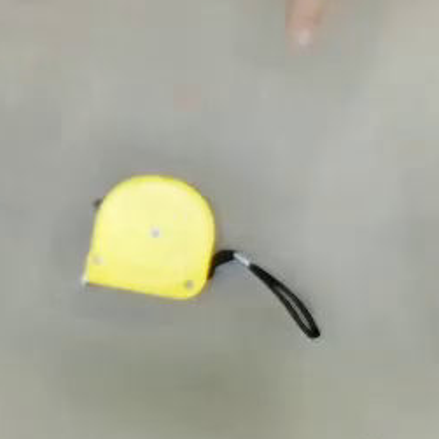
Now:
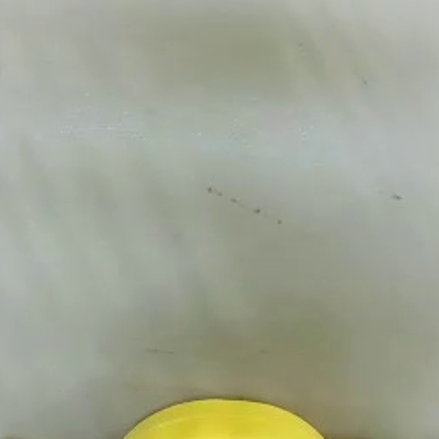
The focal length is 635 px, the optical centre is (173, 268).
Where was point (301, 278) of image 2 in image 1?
[202, 127]
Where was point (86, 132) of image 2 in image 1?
[122, 57]
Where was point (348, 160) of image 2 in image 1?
[226, 80]
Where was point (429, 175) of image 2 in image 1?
[261, 90]
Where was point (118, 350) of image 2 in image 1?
[119, 150]
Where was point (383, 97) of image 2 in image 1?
[243, 57]
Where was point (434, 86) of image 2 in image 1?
[266, 55]
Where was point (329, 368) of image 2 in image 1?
[211, 170]
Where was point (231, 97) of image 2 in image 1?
[181, 51]
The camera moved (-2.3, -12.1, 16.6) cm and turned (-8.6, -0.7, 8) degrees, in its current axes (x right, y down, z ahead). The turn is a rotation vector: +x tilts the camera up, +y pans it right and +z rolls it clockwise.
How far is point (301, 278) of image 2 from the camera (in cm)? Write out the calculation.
Same point in image 1: (202, 127)
Lens distortion: small
With the camera's turn undone = (202, 127) rotated by (8.6, 0.7, -8) degrees = (184, 20)
Parallax in y = 20 - 278 = -258 px
Pixels from centre = 20 - 268 = -248 px
Depth = (focal length * move down - pixels from centre * move ahead) / parallax = (635 * (-12.1) - (-248) * 16.6) / (-258) = (-7683.5 - (-4116.8)) / (-258) = -3566.7 / (-258) = 13.8 cm
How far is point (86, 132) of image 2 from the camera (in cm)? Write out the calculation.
Same point in image 1: (122, 57)
Lens distortion: too large to triangulate
Estimated depth ~ 12.8 cm
